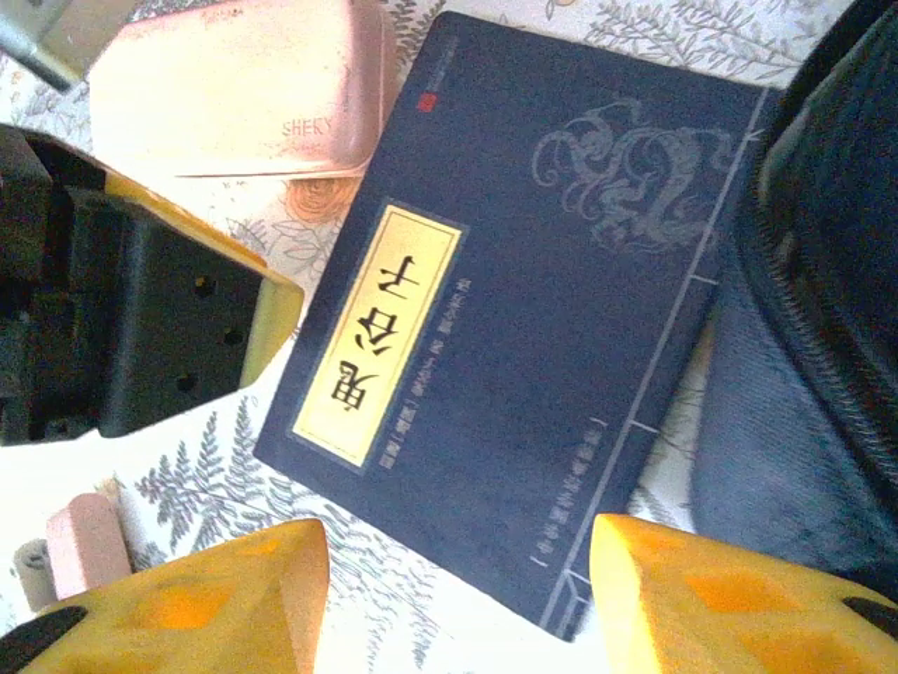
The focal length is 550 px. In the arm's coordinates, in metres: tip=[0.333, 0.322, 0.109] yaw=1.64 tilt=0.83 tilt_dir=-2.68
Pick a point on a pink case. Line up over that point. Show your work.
Pink case: pixel (240, 84)
Where the gripper would land: (566, 528)
Offset right in the picture ≈ -0.111 m
Offset up in the picture ≈ 0.175 m
Picture right, in the arm's axes = (cos(yaw), sin(yaw)) = (cos(1.64), sin(1.64)) = (-0.069, 0.998)
Picture up, in the arm's axes = (-sin(yaw), cos(yaw)) = (-0.998, -0.069)
Move = offset right * picture right + offset up * picture up = -0.111 * (-0.069, 0.998) + 0.175 * (-0.998, -0.069) = (-0.167, -0.123) m
Goal = tip + move = (0.333, 0.322) + (-0.167, -0.123) = (0.166, 0.199) m
Distance to move = sqrt((-0.167)^2 + (-0.123)^2) = 0.207 m
Already lined up (within 0.02 m)? 0.207 >= 0.02, so no
